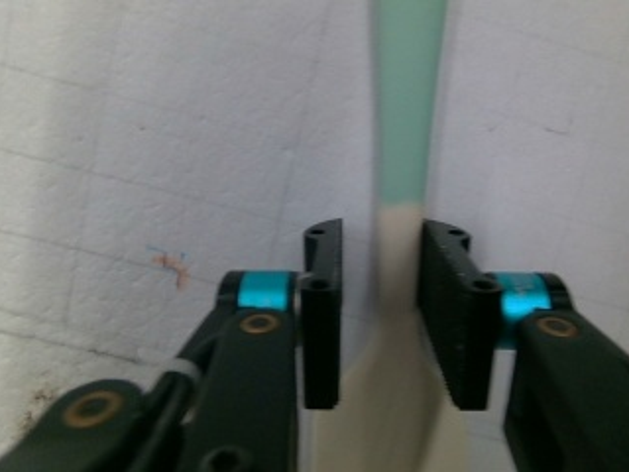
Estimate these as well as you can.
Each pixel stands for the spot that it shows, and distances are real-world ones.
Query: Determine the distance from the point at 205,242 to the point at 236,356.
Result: 0.053 m
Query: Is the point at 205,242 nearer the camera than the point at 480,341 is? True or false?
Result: False
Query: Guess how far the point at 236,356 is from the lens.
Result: 0.061 m
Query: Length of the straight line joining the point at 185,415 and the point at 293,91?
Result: 0.075 m
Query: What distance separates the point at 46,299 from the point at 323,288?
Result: 0.082 m
